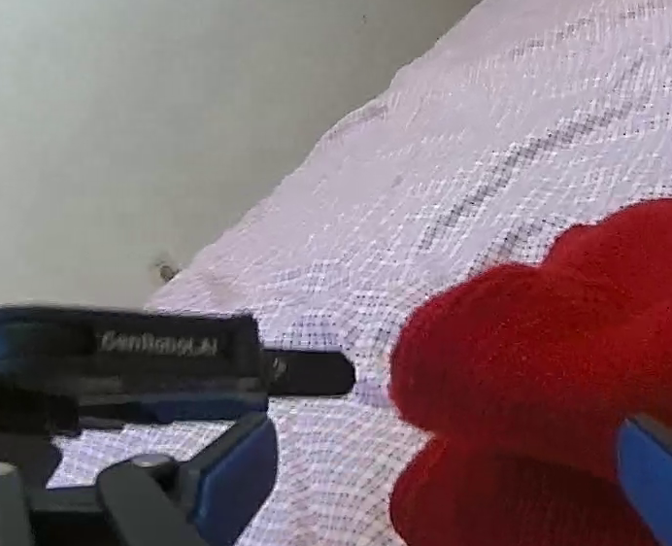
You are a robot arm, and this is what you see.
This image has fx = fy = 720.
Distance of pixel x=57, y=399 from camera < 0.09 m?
No.
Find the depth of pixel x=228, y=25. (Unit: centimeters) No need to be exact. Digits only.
207
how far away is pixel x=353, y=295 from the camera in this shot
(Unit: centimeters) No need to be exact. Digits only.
50
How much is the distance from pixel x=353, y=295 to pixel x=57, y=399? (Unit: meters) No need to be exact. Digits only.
0.31
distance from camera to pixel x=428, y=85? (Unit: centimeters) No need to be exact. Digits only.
100
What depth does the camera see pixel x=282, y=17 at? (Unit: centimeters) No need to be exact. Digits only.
222
